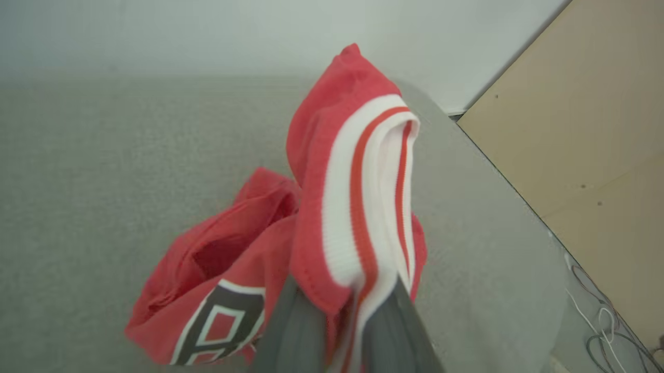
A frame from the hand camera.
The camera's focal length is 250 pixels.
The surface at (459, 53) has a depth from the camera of 763 mm.
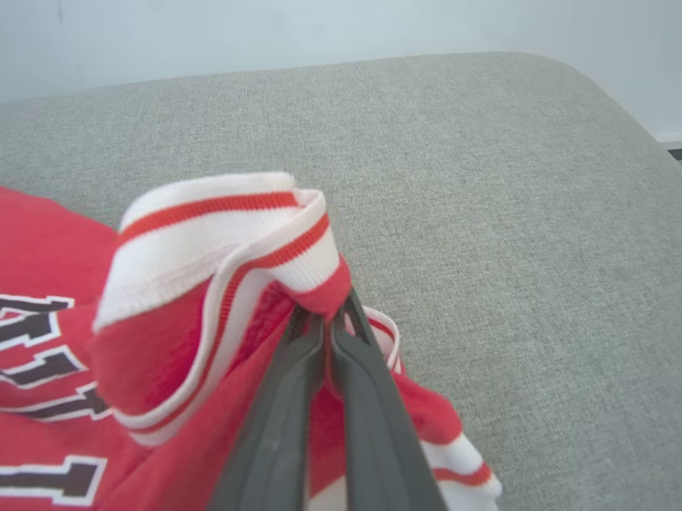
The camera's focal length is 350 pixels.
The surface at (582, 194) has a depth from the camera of 206 mm.
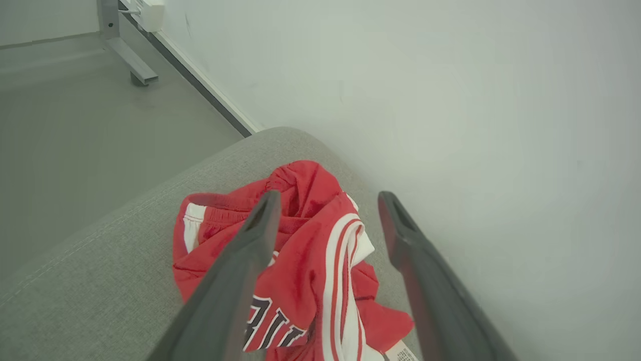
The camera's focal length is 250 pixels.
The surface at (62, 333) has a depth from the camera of 173 mm.
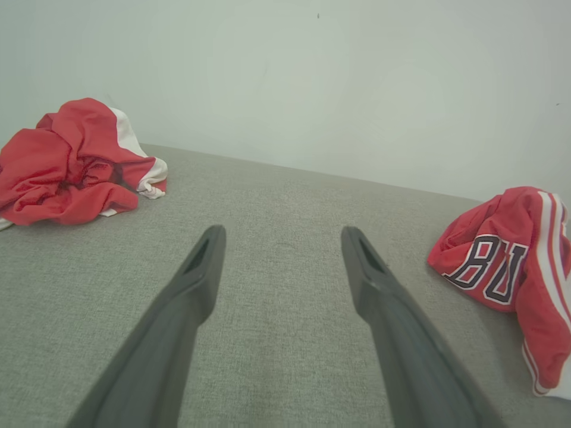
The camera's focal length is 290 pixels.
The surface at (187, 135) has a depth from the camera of 645 mm.
